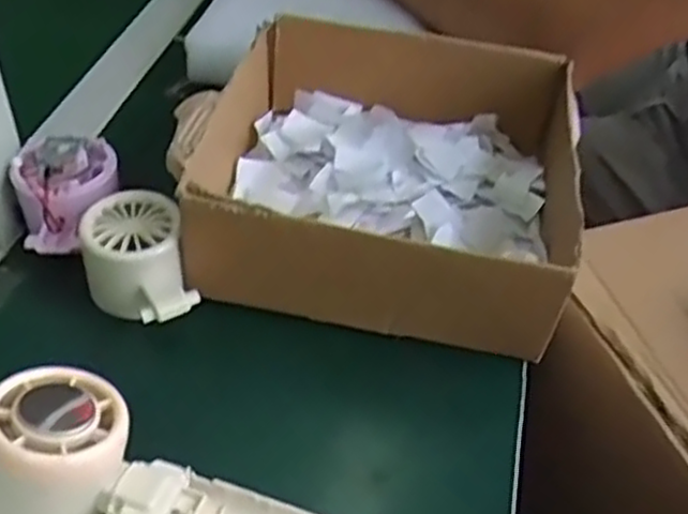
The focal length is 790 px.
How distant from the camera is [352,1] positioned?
65.3cm

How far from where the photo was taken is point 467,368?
0.432m

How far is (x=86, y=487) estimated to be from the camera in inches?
12.12

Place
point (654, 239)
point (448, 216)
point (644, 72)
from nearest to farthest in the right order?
point (448, 216) → point (654, 239) → point (644, 72)

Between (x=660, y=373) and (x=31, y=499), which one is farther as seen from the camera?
(x=660, y=373)

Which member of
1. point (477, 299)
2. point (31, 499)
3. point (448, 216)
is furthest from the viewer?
point (448, 216)

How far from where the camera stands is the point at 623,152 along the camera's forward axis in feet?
2.687

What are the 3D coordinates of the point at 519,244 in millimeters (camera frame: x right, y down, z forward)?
(104, -7, 471)

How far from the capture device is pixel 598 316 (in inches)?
18.08

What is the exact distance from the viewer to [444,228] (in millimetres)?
453

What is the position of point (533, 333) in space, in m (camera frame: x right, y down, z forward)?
(0.097, 0.040, 0.406)

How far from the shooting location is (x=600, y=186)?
81.5 centimetres

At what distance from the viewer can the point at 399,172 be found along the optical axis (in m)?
0.474

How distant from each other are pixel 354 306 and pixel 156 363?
0.119m

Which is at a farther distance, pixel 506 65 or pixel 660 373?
pixel 506 65

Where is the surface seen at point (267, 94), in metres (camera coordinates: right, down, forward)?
(-0.053, -0.111, 0.546)

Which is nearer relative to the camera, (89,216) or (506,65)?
(89,216)

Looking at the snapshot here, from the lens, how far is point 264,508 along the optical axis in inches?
13.11

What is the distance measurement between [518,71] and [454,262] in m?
0.182

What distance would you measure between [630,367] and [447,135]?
18.2cm

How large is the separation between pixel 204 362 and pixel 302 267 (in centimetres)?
9.1

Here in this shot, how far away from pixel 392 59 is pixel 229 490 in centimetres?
33.7

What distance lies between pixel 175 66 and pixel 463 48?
8.00 inches
